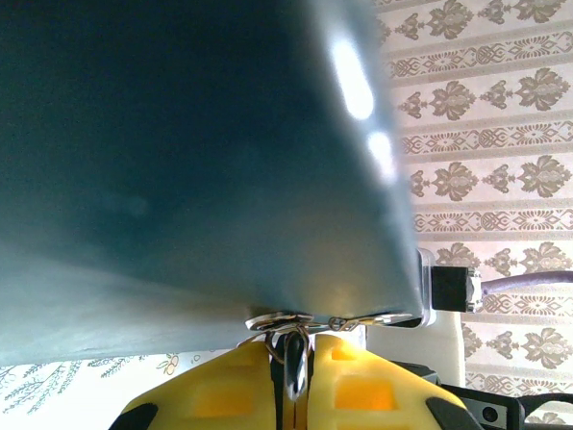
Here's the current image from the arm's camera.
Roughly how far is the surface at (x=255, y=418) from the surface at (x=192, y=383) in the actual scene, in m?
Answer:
0.017 m
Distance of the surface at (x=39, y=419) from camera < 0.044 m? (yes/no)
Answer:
no
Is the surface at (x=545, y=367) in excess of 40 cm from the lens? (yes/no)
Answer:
yes
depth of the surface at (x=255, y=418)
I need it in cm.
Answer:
5.8 cm
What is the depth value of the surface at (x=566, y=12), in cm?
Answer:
59.8 cm
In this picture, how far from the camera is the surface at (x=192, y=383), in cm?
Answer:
7.0 cm
